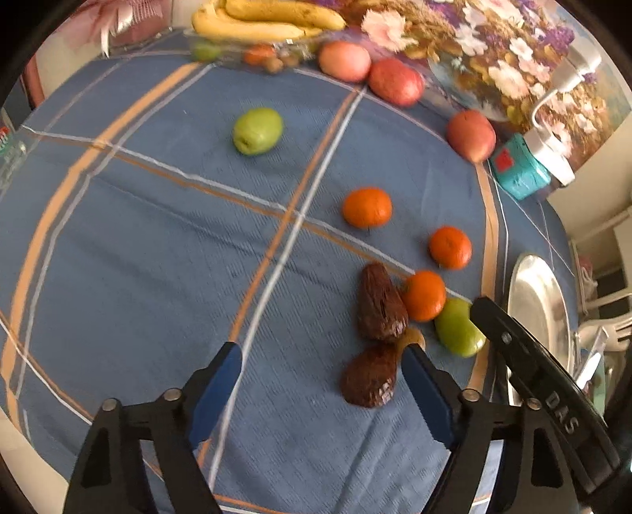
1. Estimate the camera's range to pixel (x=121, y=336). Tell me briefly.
About 4.6 inches from the camera.
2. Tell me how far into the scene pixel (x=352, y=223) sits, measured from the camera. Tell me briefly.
Maybe 6.9 inches.
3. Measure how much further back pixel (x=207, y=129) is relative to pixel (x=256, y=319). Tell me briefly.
1.2 inches more distance.
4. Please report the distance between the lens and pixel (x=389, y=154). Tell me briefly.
8.8 inches.
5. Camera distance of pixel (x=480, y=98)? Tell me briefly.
9.6 inches.
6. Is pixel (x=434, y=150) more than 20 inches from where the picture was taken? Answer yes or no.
no
